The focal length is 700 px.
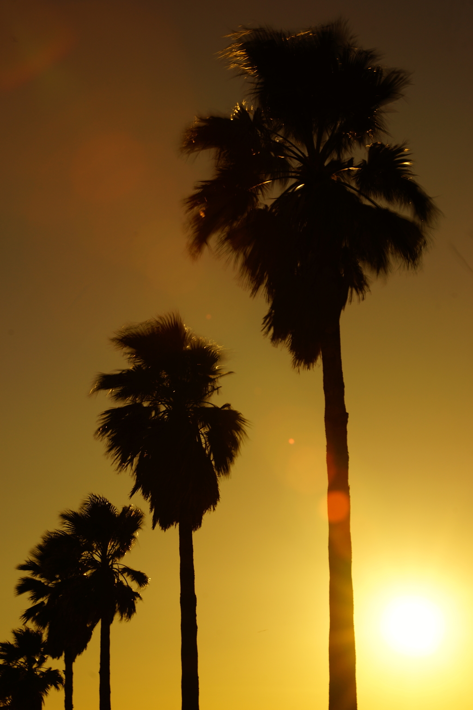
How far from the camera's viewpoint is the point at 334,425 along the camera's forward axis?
37.1 feet

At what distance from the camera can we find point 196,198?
12922 mm

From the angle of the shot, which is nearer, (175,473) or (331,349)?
(331,349)

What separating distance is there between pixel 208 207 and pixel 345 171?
2.61 metres

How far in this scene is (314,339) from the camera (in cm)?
1254

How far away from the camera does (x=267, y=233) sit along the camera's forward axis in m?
12.7

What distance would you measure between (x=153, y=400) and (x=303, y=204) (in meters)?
10.3

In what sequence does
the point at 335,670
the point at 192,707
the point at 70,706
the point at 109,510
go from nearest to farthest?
the point at 335,670, the point at 192,707, the point at 109,510, the point at 70,706

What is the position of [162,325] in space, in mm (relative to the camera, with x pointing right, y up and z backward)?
(-2291, 921, -21516)

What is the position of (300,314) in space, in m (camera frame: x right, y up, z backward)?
(1.13, 0.72, -12.34)

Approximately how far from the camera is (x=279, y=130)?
42.4 feet

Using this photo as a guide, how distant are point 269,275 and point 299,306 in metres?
0.87

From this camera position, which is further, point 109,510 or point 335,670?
point 109,510

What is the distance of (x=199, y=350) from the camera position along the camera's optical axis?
21.5m

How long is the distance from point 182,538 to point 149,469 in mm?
2372

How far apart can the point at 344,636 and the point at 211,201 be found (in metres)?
7.71

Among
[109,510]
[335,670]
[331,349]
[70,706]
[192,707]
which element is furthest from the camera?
[70,706]

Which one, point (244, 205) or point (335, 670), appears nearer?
point (335, 670)

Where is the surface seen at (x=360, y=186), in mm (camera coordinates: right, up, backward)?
(2259, 3047, -12633)

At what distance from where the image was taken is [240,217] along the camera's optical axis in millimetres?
13031

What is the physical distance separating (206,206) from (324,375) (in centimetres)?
389

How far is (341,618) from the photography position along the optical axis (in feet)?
33.6

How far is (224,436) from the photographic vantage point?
20.2 meters
